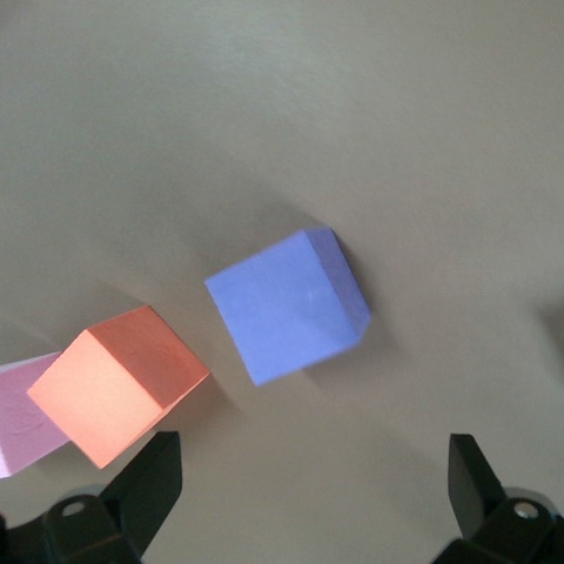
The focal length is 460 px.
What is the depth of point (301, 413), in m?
0.297
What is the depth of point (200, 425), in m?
0.311
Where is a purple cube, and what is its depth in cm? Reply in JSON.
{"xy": [290, 306], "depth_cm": 22.5}
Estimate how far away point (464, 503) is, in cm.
13.1
